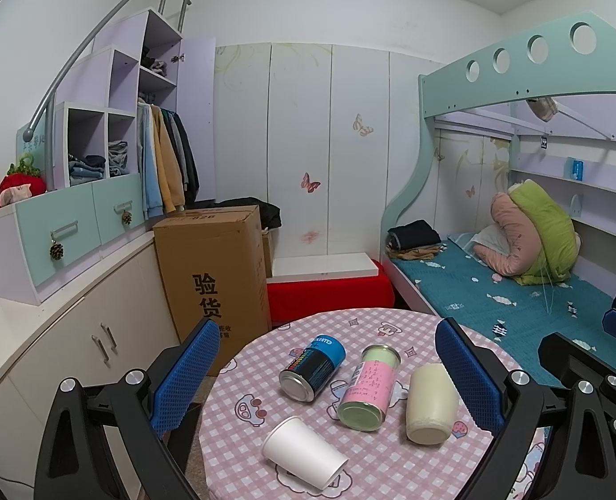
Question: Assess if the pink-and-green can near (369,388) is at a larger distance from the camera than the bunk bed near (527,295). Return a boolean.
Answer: False

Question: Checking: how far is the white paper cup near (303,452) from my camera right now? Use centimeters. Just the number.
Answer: 24

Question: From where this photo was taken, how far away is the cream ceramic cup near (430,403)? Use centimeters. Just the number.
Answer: 28

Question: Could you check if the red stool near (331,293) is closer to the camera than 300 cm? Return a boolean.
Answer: True

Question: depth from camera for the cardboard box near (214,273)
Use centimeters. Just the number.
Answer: 110

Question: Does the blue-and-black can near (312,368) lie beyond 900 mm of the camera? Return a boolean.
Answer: False

